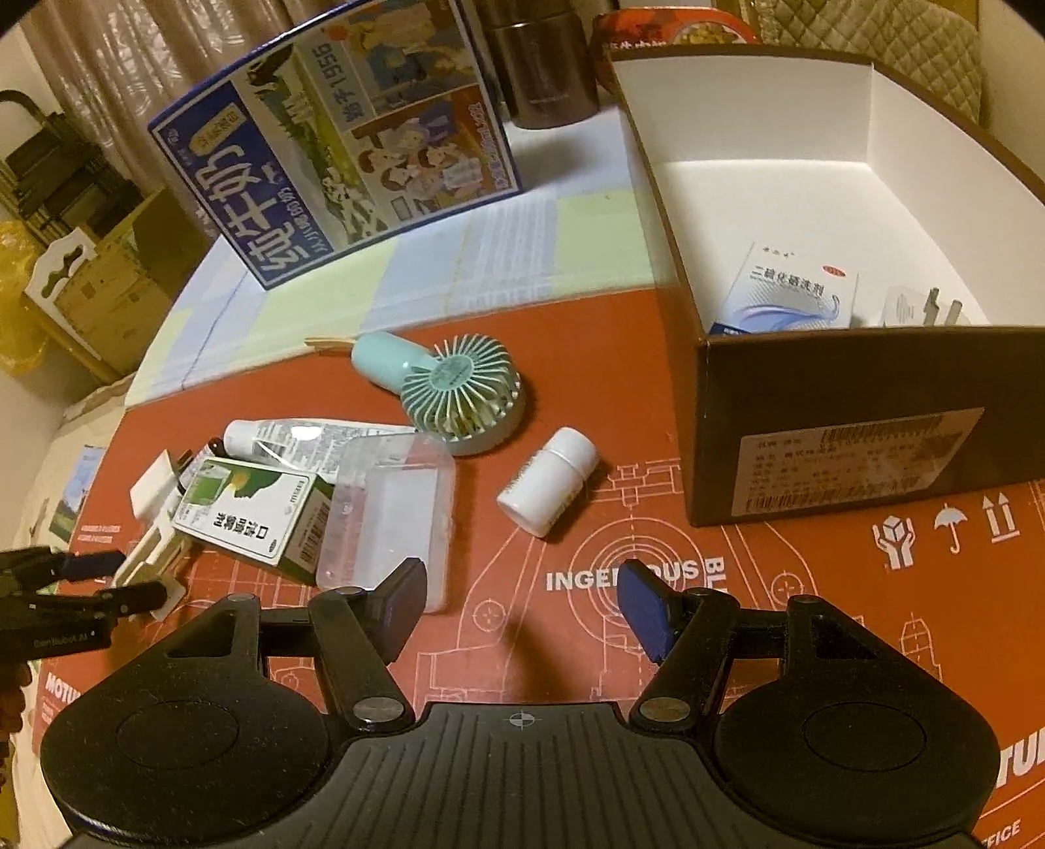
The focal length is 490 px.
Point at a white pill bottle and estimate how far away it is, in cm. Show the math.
Position in the image: (549, 480)
Edges: (528, 461), (574, 500)
Size in the image = √((574 − 528)² + (500 − 461)²) = 60 px
Real size ≈ 2.7 cm
Distance from the camera = focal length × real size ÷ size in the image = 490 × 2.7 ÷ 60 = 22.1 cm
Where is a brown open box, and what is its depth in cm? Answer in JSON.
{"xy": [850, 451], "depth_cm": 14.4}
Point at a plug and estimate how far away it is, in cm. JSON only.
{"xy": [928, 311], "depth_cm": 18.7}
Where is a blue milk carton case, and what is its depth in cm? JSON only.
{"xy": [340, 138], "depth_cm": 32.0}
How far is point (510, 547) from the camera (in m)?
0.227
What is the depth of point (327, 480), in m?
0.271
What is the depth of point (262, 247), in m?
0.391
